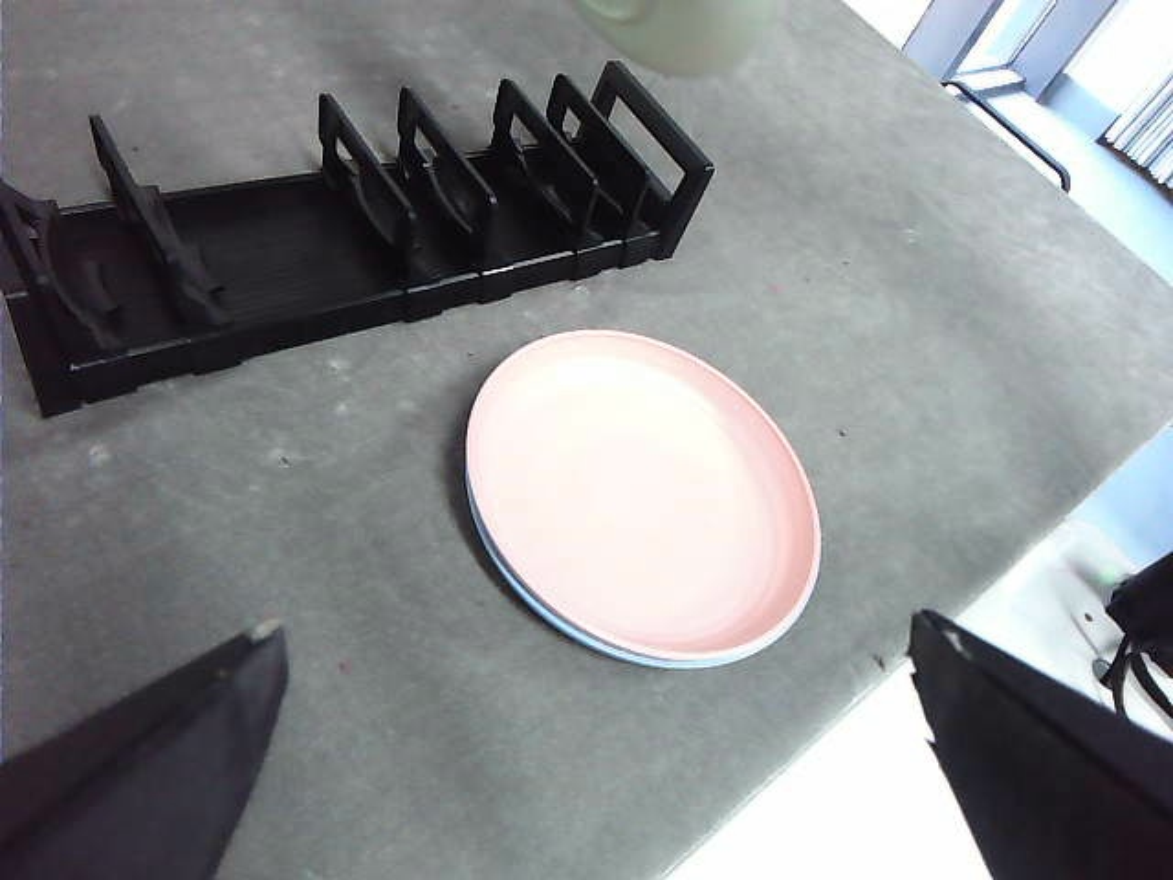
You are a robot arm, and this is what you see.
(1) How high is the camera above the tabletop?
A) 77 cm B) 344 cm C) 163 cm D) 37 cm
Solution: D
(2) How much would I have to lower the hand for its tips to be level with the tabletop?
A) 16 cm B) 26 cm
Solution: B
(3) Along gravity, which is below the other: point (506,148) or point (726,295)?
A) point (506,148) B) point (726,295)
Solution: B
